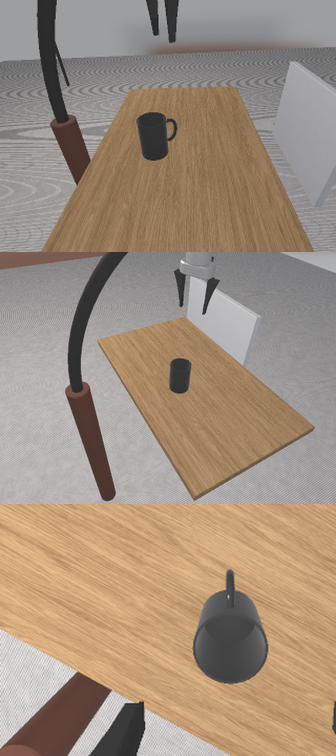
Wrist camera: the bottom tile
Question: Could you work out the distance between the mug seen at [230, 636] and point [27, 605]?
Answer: 11.5 inches

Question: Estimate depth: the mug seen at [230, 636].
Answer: 17.6 inches

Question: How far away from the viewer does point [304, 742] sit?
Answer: 19.1 inches

